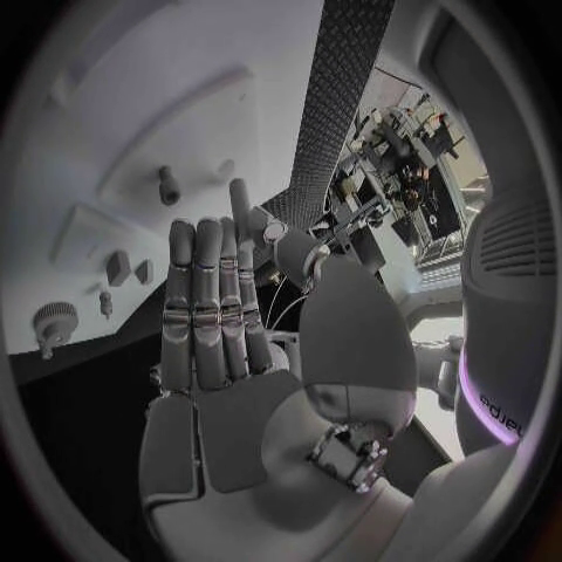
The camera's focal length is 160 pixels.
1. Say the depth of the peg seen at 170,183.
roughly 7.8 centimetres
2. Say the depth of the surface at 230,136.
roughly 9.6 centimetres
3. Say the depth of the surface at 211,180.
roughly 12.3 centimetres
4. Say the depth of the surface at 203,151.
roughly 9.2 centimetres
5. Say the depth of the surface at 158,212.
roughly 10.7 centimetres
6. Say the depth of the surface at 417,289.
roughly 265.6 centimetres
